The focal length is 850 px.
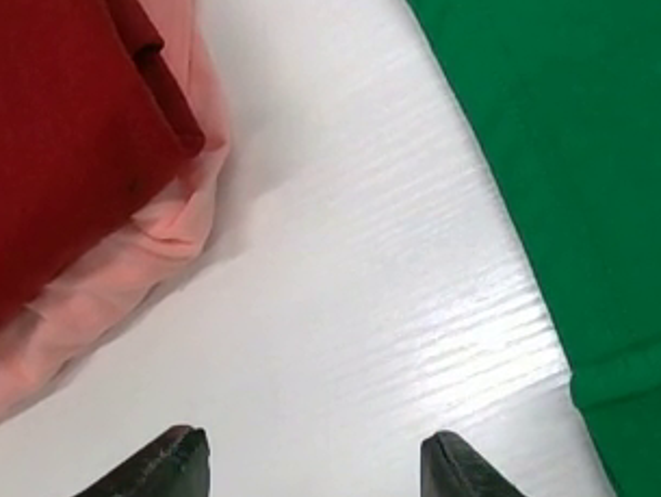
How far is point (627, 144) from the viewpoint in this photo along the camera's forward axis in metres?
0.242

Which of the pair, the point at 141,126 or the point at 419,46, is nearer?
the point at 141,126

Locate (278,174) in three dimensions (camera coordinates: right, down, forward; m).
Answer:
(-0.017, -0.024, 0.290)

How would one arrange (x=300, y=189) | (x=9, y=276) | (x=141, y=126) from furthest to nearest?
(x=300, y=189) → (x=9, y=276) → (x=141, y=126)

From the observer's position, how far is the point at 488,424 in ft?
0.822

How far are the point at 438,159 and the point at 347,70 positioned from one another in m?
0.044

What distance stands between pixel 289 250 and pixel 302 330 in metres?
0.027

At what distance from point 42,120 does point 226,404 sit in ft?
0.358

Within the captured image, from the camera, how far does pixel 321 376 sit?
275mm

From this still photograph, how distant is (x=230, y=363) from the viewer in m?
0.290

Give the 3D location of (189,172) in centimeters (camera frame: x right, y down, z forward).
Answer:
(-4.4, -2.3, 27.3)

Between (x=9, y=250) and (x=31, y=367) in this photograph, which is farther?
(x=31, y=367)

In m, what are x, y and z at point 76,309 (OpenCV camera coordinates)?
(-0.086, 0.021, 0.287)

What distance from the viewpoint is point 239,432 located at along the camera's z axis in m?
0.285

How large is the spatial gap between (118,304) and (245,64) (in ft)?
0.305

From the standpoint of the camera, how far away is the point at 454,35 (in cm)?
26.5

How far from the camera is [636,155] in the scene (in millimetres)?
240

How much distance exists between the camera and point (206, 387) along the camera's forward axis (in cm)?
29.2

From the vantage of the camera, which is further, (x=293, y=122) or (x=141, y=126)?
(x=293, y=122)

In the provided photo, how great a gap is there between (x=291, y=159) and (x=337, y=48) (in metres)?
0.038

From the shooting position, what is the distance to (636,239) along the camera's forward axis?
237 millimetres

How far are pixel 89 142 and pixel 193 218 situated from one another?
45mm

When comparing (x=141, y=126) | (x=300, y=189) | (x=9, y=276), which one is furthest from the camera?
(x=300, y=189)
